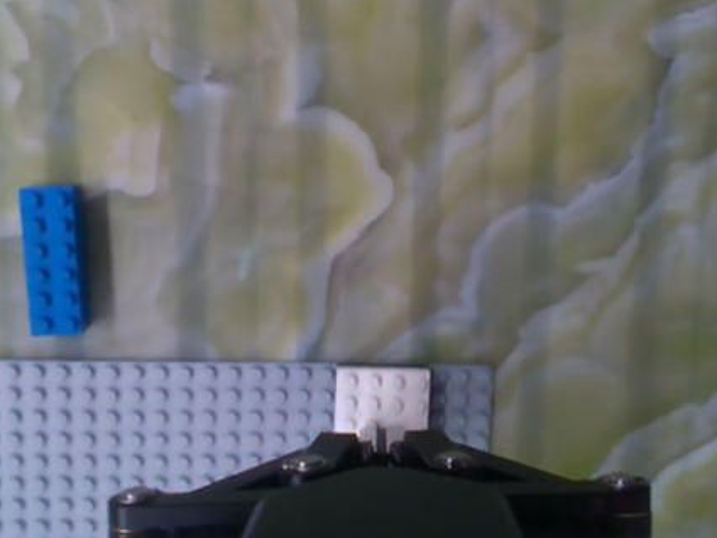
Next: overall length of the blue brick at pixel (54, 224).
4.7 cm
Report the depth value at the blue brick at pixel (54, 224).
23.8 cm
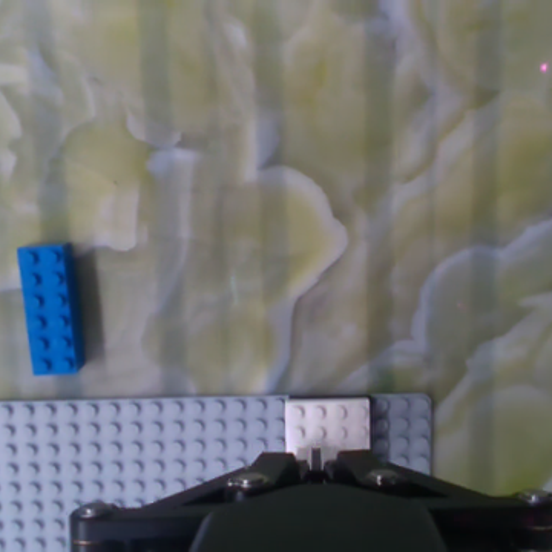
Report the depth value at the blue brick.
25.0 cm
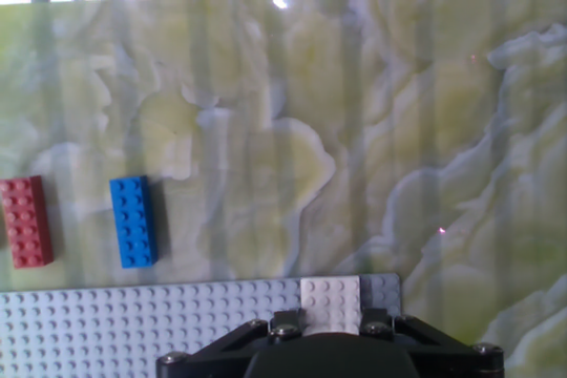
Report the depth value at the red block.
24.8 cm
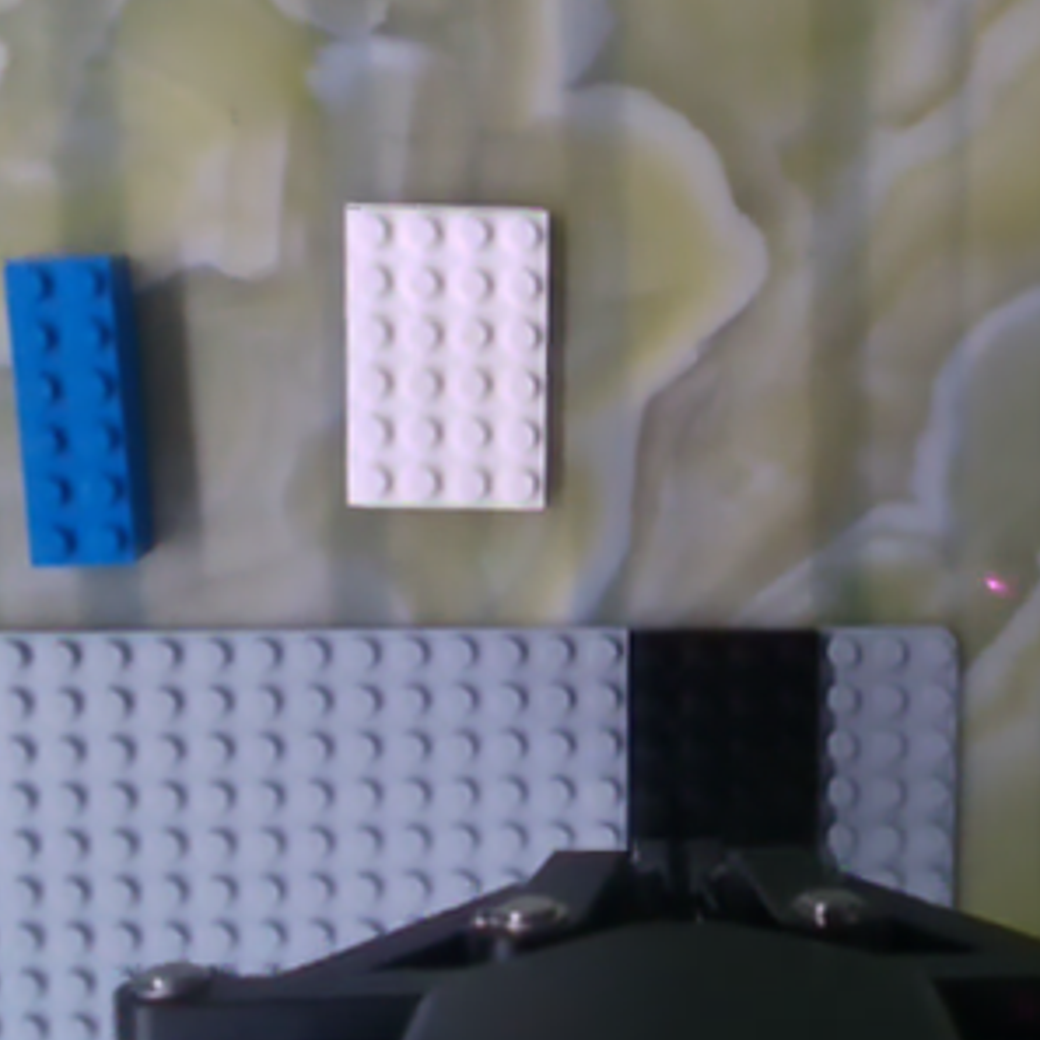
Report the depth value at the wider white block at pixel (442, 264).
25.3 cm
